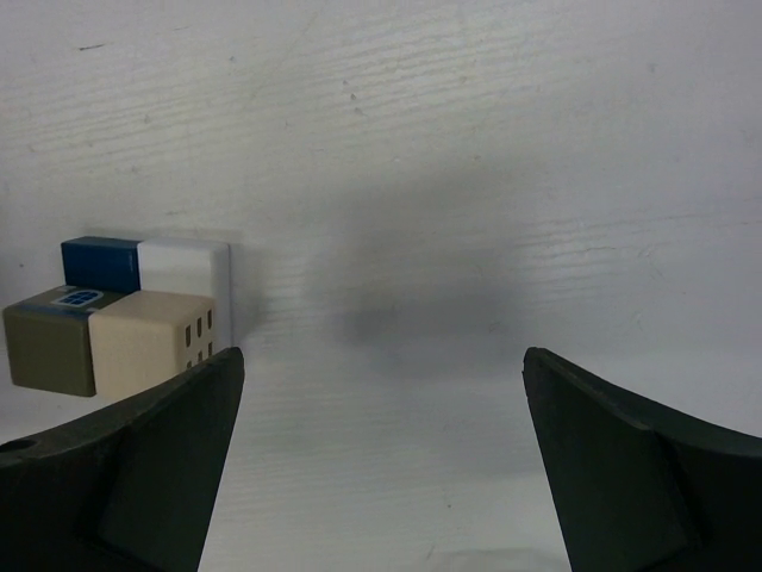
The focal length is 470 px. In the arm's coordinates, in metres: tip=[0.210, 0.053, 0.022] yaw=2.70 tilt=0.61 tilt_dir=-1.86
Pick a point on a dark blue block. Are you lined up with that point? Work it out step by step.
Dark blue block: at (99, 262)
Going straight down, the gripper lands at: (396, 315)
Error right in the picture ≈ -0.110 m
Error up in the picture ≈ 0.022 m
Picture right, in the arm's axes = (cos(yaw), sin(yaw)) = (cos(2.70), sin(2.70)) = (-0.904, 0.427)
Picture up, in the arm's axes = (-sin(yaw), cos(yaw)) = (-0.427, -0.904)
Move = error right · picture right + error up · picture up = -0.110 · (-0.904, 0.427) + 0.022 · (-0.427, -0.904) = (0.090, -0.067) m
New position = tip + move = (0.210, 0.053) + (0.090, -0.067) = (0.300, -0.014) m
Distance to move = √(0.090² + (-0.067)²) = 0.112 m
Lined up (within 0.02 m)? 0.112 ≥ 0.02, so no
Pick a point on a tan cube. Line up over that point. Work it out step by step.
Tan cube: at (149, 336)
Going straight down, the gripper lands at: (396, 315)
Error right in the picture ≈ -0.076 m
Error up in the picture ≈ 0.004 m
Picture right, in the arm's axes = (cos(yaw), sin(yaw)) = (cos(2.70), sin(2.70)) = (-0.904, 0.427)
Picture up, in the arm's axes = (-sin(yaw), cos(yaw)) = (-0.427, -0.904)
Move = error right · picture right + error up · picture up = -0.076 · (-0.904, 0.427) + 0.004 · (-0.427, -0.904) = (0.067, -0.036) m
New position = tip + move = (0.210, 0.053) + (0.067, -0.036) = (0.277, 0.017) m
Distance to move = √(0.067² + (-0.036)²) = 0.076 m
Lined up already (within 0.02 m)? 0.076 ≥ 0.02, so no
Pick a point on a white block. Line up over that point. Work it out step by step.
White block: at (175, 265)
Going straight down, the gripper lands at: (396, 315)
Error right in the picture ≈ -0.081 m
Error up in the picture ≈ 0.021 m
Picture right, in the arm's axes = (cos(yaw), sin(yaw)) = (cos(2.70), sin(2.70)) = (-0.904, 0.427)
Picture up, in the arm's axes = (-sin(yaw), cos(yaw)) = (-0.427, -0.904)
Move = error right · picture right + error up · picture up = -0.081 · (-0.904, 0.427) + 0.021 · (-0.427, -0.904) = (0.064, -0.054) m
New position = tip + move = (0.210, 0.053) + (0.064, -0.054) = (0.274, -0.001) m
Distance to move = √(0.064² + (-0.054)²) = 0.084 m
Lined up already (within 0.02 m)? 0.084 ≥ 0.02, so no
